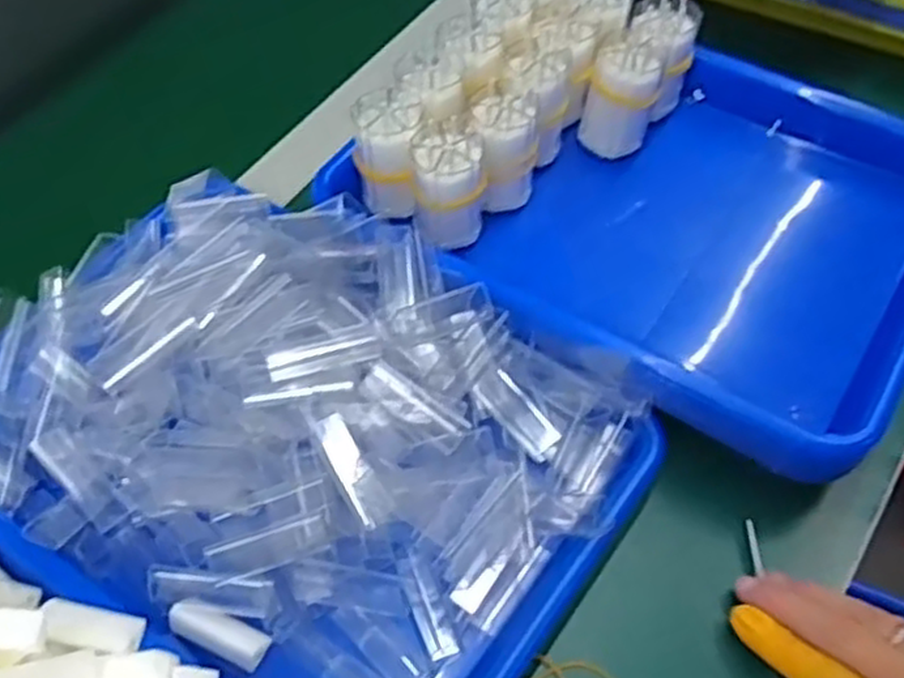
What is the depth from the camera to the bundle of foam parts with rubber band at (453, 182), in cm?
45.9
